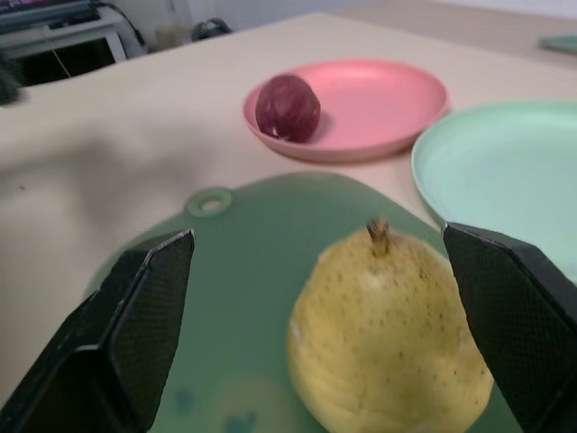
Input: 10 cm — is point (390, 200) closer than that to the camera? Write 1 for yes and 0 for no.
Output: 0
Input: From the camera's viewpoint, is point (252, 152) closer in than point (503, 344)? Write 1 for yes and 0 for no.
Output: 0
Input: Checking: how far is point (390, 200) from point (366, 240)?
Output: About 14.5 cm, straight-line.
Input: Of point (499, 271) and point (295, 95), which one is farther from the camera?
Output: Point (295, 95) is more distant.
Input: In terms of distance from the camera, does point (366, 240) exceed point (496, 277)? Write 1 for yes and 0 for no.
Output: 1
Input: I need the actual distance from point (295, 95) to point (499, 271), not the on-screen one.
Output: Around 26.0 cm, point to point.
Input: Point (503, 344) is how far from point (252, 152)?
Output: Just about 28.2 cm.
